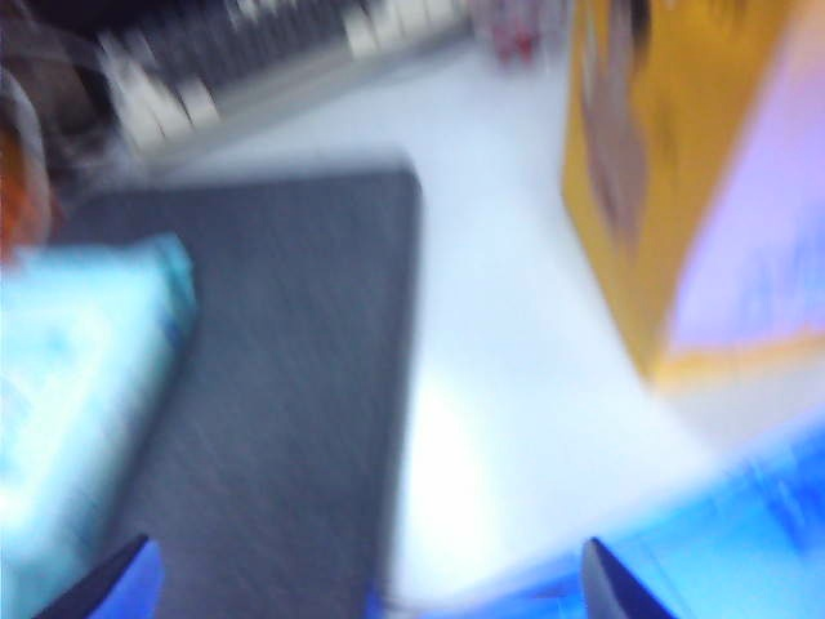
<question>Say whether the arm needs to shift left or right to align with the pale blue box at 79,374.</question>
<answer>left</answer>
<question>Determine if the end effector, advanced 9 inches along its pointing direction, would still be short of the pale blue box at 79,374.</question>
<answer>no</answer>
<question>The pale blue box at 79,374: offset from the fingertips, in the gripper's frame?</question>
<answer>left: 6.4 inches, down: 3.5 inches, forward: 6.8 inches</answer>
